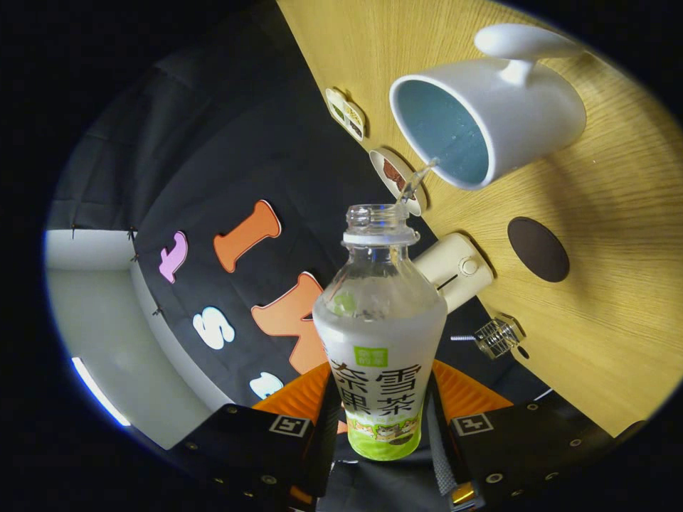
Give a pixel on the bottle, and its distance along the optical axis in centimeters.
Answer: [380, 335], 7.8 cm
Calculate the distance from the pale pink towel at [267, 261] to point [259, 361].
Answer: Not in the image.
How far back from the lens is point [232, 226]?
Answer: 79.0 cm.
